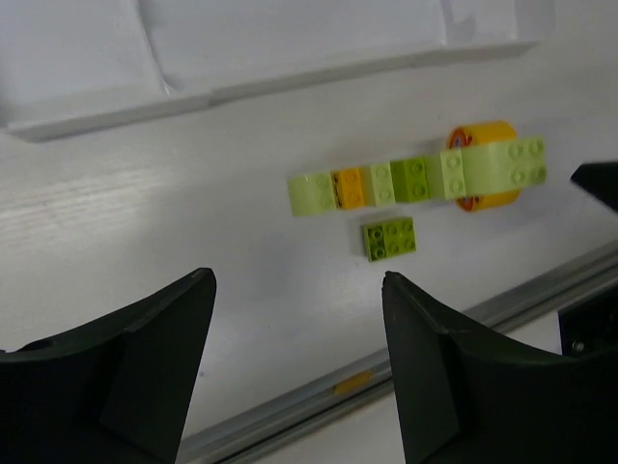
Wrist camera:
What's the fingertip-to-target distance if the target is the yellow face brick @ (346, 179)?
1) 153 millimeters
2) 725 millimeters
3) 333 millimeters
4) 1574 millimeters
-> 1
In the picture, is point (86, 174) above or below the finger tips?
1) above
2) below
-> 1
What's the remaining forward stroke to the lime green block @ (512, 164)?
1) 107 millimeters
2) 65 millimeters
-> 1
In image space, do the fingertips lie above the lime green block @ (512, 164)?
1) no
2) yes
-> 1
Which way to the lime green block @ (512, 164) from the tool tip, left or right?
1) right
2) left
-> 1
